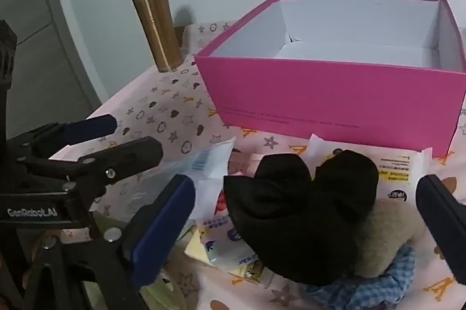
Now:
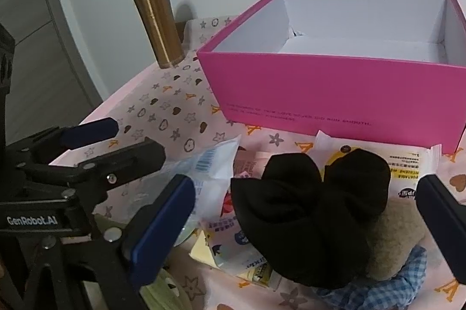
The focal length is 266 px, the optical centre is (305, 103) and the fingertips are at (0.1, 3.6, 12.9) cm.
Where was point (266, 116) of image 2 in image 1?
[261, 119]
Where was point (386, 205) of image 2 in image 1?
[373, 205]
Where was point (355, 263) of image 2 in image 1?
[343, 261]
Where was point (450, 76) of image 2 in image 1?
[440, 81]
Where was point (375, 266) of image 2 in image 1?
[363, 264]
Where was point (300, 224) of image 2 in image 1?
[290, 222]
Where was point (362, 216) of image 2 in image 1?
[350, 215]
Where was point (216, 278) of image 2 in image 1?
[210, 275]
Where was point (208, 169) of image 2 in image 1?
[203, 169]
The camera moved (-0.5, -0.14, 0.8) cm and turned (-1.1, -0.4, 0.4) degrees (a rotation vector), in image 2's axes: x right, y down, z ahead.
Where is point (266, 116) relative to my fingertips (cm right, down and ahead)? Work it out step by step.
Same point in image 1: (261, 119)
Lens distortion: small
Corrected for the turn = (261, 119) rotated by (1.1, 0.4, -0.4) degrees = (263, 114)
Shift in x = 263 - 266 = -3 px, too small to triangulate
Depth by eye ~ 30.5 cm
Right of the camera = (x - centre x) * depth / focal length = (266 - 305) * 30.5 / 266 = -4.5 cm
Down from the camera = (y - centre y) * depth / focal length = (116 - 103) * 30.5 / 266 = 1.5 cm
From the fingertips = (right, down, depth) - fingertips = (-4.5, 1.5, 30.5) - (0.1, 3.6, 12.9) = (-4.6, -2.1, 17.6) cm
Between the fingers? no
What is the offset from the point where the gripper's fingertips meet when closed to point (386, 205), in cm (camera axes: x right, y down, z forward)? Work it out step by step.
Same point in image 1: (373, 205)
Lens distortion: too large to triangulate
Depth by eye ~ 15.7 cm
Right of the camera ~ 5.2 cm
Down from the camera ~ 6.6 cm
From the fingertips = (right, down, depth) - fingertips = (5.2, 6.6, 15.7) - (0.1, 3.6, 12.9) = (5.1, 3.0, 2.8) cm
Between the fingers? no
